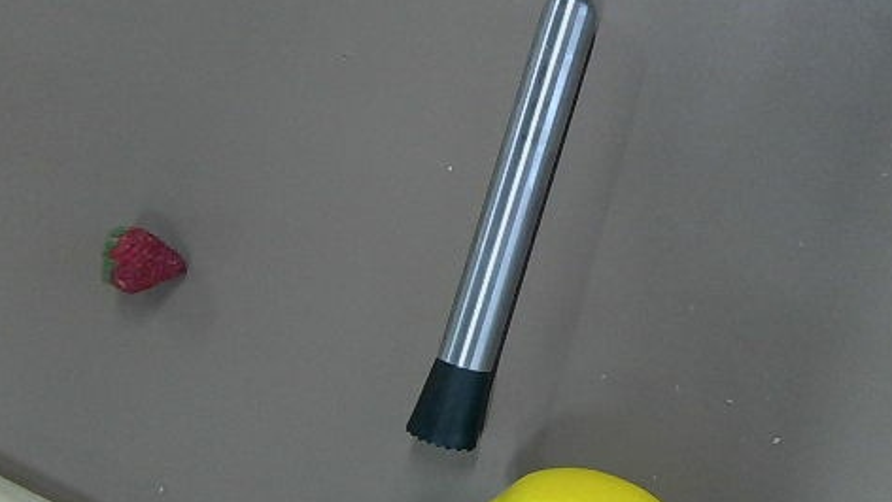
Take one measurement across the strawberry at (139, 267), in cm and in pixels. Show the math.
Real size ~ 3.0 cm
Edge pixels: (128, 291), (156, 236)
Apparent size = sqrt((156 - 128)**2 + (291 - 236)**2) = 62 px
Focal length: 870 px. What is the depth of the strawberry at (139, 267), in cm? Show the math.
Depth = focal length * real size / apparent size = 870 * 3.0 / 62 = 42.1 cm
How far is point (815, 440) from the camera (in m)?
0.361
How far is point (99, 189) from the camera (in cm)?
45.8
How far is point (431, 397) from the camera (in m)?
0.379
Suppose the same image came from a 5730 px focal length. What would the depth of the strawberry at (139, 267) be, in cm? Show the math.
Depth = focal length * real size / apparent size = 5730 * 3.0 / 62 = 277.3 cm
